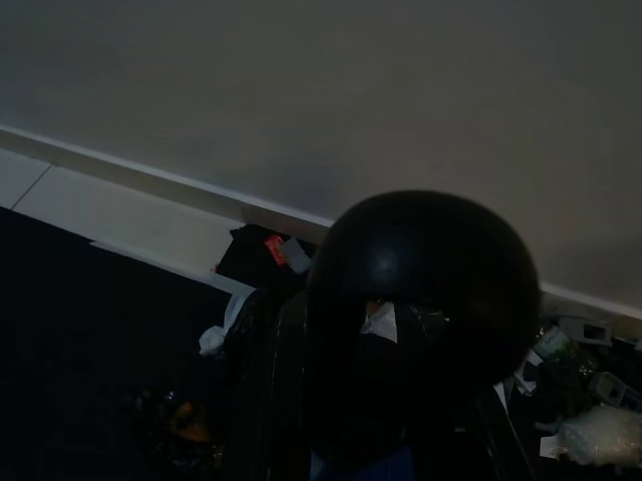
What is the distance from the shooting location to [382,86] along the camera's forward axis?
498 millimetres

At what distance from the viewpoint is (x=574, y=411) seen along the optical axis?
655mm

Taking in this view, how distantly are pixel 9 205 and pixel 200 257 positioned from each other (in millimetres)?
432

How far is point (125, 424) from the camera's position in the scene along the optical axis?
2.206ft

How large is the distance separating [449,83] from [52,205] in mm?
836

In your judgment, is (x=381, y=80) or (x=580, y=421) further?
(x=580, y=421)

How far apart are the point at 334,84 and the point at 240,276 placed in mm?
434

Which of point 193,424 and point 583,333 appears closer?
point 193,424

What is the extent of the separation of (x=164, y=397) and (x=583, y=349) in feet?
2.35

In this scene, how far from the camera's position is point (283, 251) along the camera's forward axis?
2.718ft

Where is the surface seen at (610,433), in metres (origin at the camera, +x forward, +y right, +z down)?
(0.617, 0.434, 0.291)

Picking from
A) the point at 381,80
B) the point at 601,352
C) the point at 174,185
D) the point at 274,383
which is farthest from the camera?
the point at 174,185

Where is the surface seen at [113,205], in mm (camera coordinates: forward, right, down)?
(876, -453, -77)

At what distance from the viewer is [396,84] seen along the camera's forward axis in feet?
1.60

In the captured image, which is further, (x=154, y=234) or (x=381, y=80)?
(x=154, y=234)

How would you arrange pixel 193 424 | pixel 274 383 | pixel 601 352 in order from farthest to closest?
pixel 601 352 → pixel 193 424 → pixel 274 383

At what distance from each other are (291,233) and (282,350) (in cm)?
77.3

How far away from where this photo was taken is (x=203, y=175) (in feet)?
2.58

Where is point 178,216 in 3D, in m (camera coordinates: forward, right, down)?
(0.872, -0.312, -0.052)

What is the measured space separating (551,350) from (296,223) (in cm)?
50.9

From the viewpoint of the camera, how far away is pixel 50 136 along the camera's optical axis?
2.769 ft

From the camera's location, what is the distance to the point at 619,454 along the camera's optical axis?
61.1cm

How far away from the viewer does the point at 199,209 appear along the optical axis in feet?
2.89
